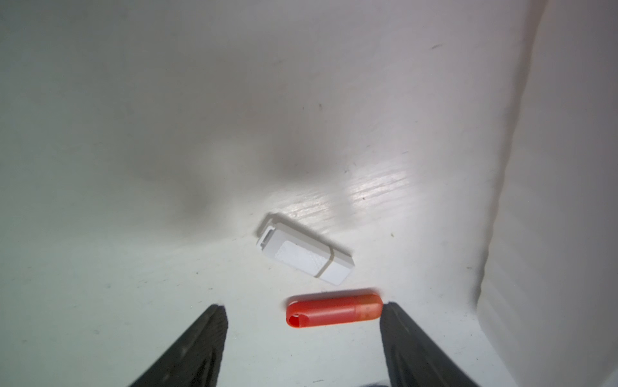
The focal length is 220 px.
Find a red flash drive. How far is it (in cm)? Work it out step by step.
Position in the image: (359, 308)
Opposite edges: (333, 298), (335, 323)
Size in the image = √((335 - 333)² + (323 - 298)²) = 25 px
Actual size ≈ 1.6 cm
Distance from the camera = focal length · actual size / size in the image = 220 · 1.6 / 25 = 14.1 cm
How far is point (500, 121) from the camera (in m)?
0.095
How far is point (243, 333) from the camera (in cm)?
15.4
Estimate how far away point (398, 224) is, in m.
0.119
